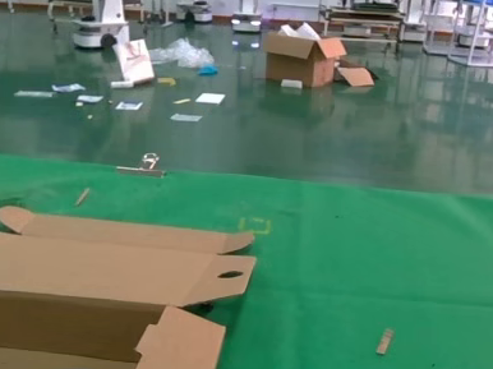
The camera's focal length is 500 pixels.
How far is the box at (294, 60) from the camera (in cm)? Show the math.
True size ≈ 56.2 cm
Opposite edges: (267, 58), (333, 64)
Apparent size = √((333 - 267)² + (64 - 58)²) = 66 px
Distance = focal length · true size / apparent size = 500 · 56.2 / 66 = 425.8 cm
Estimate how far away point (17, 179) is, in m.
0.71
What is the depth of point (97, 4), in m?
5.05
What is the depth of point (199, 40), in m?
5.47
